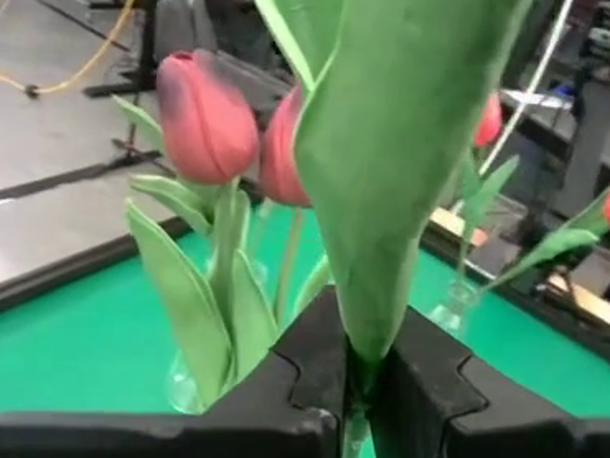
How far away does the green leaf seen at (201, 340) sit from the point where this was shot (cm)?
It's roughly 19.3 cm from the lens.
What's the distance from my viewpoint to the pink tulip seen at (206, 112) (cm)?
Depth: 16.8 cm.
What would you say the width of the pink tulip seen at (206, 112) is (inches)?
The pink tulip seen at (206, 112): about 1.1 in.
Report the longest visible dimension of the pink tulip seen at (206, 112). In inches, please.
Probably 1.8 in.
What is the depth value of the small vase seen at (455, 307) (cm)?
54.0 cm, roughly.
